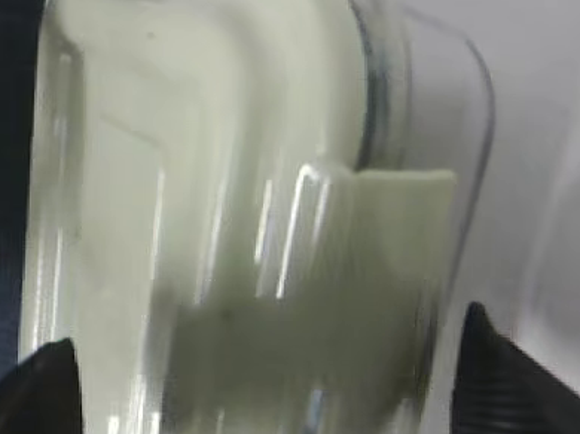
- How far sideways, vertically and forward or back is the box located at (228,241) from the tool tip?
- left 0.6 centimeters, up 2.6 centimeters, back 0.1 centimeters
